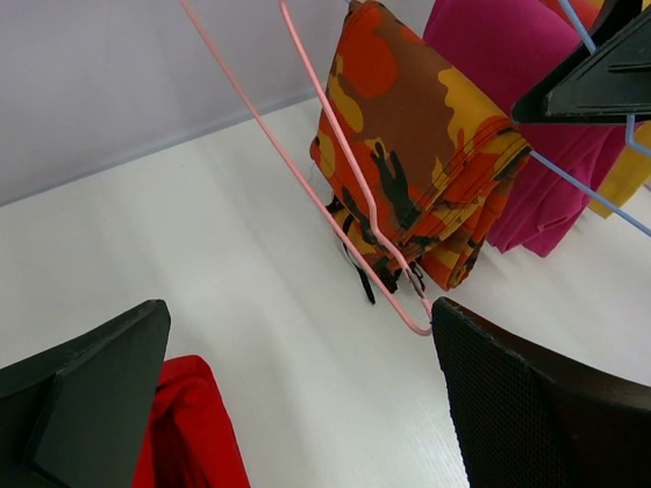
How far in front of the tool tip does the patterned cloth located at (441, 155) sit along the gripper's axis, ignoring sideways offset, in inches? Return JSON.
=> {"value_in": 9.7}
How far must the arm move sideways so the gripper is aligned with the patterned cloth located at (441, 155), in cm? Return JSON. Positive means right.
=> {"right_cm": 12.9}
